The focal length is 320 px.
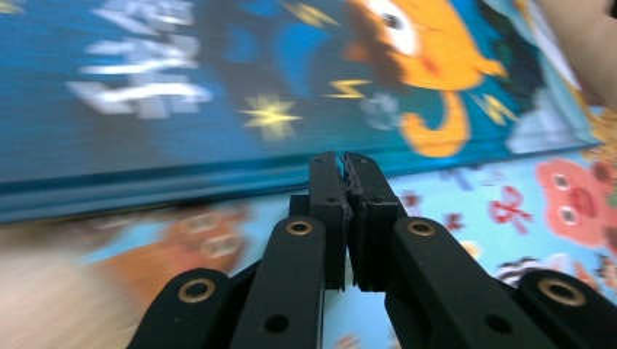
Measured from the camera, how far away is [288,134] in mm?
120

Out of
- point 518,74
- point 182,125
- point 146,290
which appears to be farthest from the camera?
point 518,74

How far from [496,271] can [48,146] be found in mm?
171

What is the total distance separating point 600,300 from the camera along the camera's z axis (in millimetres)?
54

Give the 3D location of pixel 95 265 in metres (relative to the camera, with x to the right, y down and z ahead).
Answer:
(-0.073, 0.031, 0.107)

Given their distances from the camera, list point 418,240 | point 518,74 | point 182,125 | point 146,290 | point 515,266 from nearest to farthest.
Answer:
1. point 418,240
2. point 146,290
3. point 182,125
4. point 515,266
5. point 518,74

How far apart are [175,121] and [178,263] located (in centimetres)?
5.0

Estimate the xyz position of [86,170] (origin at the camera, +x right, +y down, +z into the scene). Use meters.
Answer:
(-0.070, -0.001, 0.099)

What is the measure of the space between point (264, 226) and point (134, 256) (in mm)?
40

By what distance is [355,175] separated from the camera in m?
0.09

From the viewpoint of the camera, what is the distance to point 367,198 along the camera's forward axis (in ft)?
0.26

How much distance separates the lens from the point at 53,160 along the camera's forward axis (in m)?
0.09

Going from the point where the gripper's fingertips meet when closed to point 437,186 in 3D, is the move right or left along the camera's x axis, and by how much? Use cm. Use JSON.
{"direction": "right", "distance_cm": 4.7}

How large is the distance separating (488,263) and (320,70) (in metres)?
0.11

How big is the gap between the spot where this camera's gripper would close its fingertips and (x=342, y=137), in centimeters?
1.9

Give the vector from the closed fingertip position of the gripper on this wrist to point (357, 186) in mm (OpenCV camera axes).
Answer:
(4, 1, -24)

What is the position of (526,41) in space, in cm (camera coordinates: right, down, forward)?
(14.1, -8.6, 20.3)

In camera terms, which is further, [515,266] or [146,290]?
[515,266]

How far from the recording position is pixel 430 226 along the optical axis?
2.90 inches

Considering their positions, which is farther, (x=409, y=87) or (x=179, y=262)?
(x=409, y=87)

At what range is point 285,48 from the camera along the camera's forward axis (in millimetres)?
140

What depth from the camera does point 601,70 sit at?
260mm

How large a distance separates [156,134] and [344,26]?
0.10 metres

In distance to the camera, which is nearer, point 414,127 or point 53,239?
point 53,239

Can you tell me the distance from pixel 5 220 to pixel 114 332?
49 mm

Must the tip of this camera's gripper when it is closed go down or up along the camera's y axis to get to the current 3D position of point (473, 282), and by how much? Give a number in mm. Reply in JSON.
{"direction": "down", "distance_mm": 17}

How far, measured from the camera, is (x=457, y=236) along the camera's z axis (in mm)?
135
